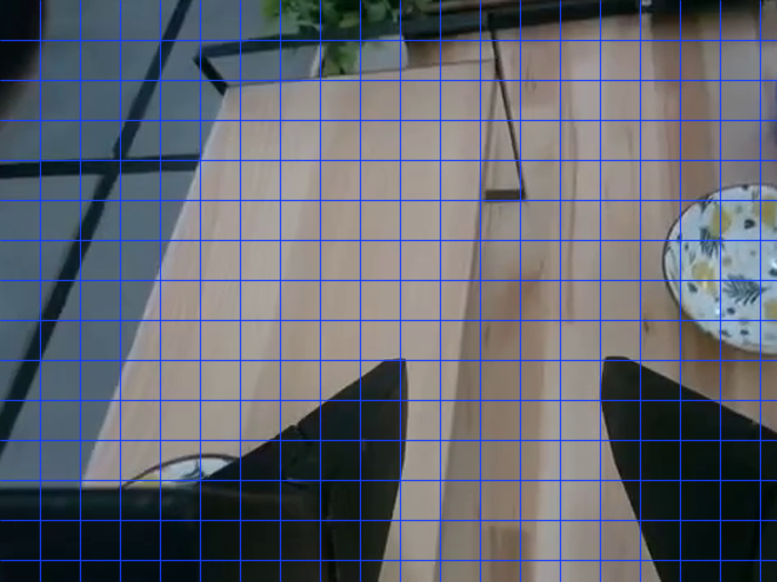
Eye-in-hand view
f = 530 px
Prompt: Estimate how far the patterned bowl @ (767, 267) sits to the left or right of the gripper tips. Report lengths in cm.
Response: right 21.4

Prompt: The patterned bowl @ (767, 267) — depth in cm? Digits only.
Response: 38.7

